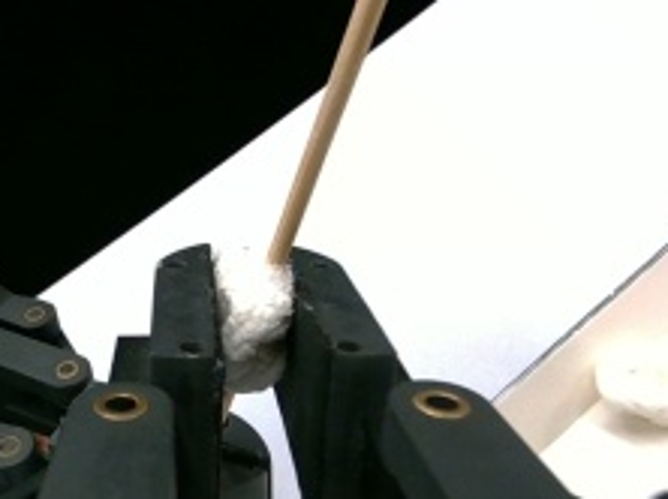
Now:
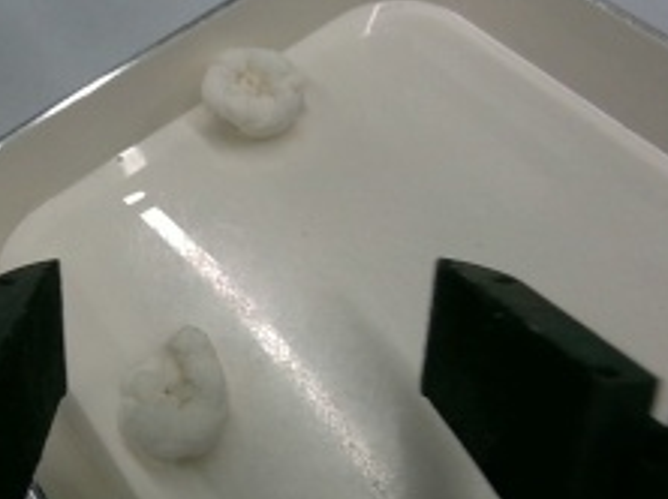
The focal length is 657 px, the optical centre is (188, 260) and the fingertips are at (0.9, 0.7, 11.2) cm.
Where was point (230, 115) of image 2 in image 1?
[637, 408]
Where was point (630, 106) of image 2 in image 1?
out of view
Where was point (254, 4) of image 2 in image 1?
[620, 307]
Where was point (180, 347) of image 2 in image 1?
out of view
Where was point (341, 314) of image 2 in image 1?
out of view
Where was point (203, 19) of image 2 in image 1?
[576, 329]
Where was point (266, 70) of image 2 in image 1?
[659, 361]
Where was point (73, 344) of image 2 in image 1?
out of view
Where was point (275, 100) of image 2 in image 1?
out of view
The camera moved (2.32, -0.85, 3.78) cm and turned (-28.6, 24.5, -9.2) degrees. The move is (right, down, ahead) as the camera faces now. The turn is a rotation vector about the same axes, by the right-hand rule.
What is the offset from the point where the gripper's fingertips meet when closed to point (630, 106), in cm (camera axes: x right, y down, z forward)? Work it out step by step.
In image 1: out of view, so can't triangulate
Depth by eye ~ 13.9 cm
Right of the camera ~ 9.5 cm
Down from the camera ~ -3.3 cm
Offset = (right, down, depth) - fingertips = (9.5, -3.3, 13.9) - (0.9, 0.7, 11.2) = (8.6, -4.0, 2.7) cm
Between the fingers? no
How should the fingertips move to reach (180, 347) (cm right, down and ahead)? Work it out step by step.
In image 1: out of view, so can't triangulate
Depth by eye ~ 12.3 cm
Right of the camera = (x - centre x) * depth / focal length = (180 - 188) * 12.3 / 657 = -0.1 cm
Down from the camera = (y - centre y) * depth / focal length = (347 - 260) * 12.3 / 657 = 1.6 cm
Offset = (right, down, depth) - fingertips = (-0.1, 1.6, 12.3) - (0.9, 0.7, 11.2) = (-1.0, 0.9, 1.1) cm
Between the fingers? maybe
